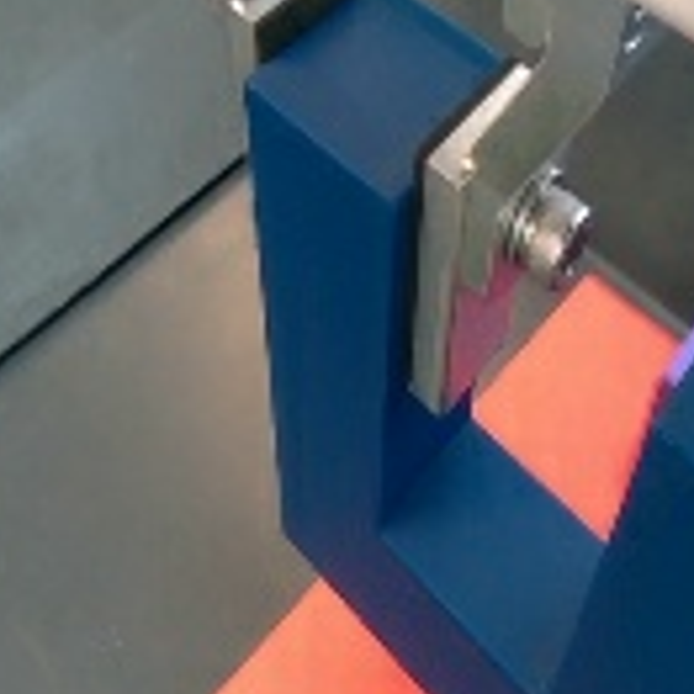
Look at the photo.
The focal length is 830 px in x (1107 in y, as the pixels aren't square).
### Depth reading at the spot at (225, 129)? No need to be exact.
502 millimeters.

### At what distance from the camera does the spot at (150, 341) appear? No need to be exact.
440 millimeters.

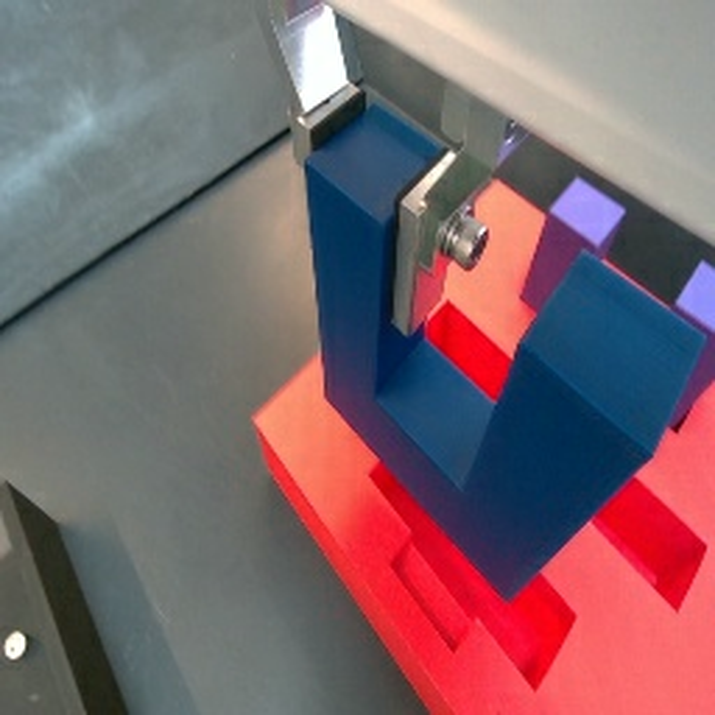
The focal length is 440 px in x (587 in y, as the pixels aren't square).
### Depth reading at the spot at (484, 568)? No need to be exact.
166 millimeters.

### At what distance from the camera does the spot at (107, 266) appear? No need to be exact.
374 millimeters.

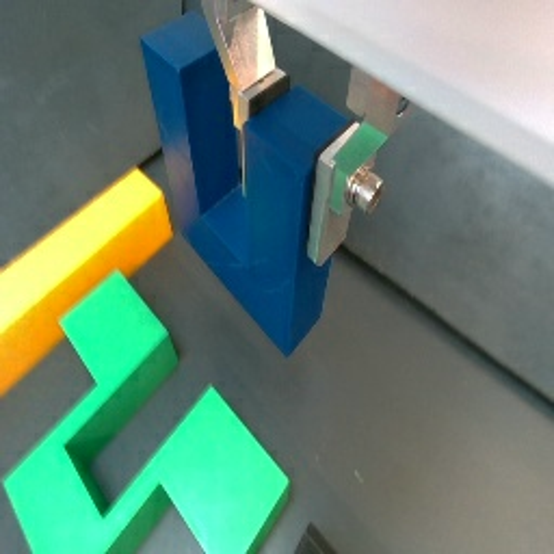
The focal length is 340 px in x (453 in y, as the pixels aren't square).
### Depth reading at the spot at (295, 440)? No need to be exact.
211 millimeters.

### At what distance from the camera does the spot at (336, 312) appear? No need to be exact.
255 millimeters.

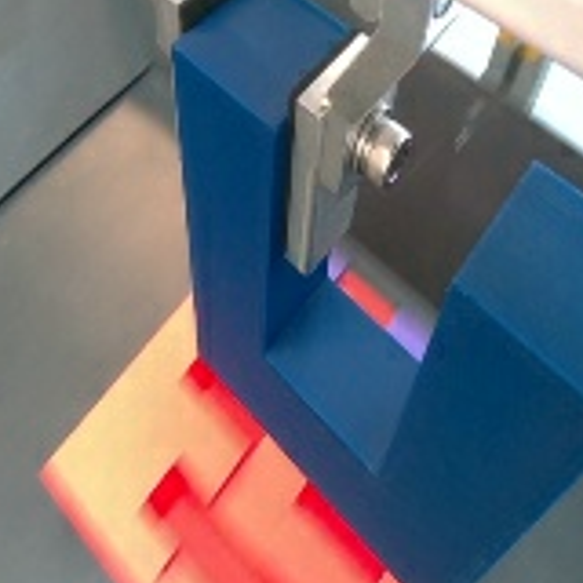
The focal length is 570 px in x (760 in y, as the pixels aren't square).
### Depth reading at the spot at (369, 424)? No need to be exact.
157 millimeters.

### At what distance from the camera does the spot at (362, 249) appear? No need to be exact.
520 millimeters.

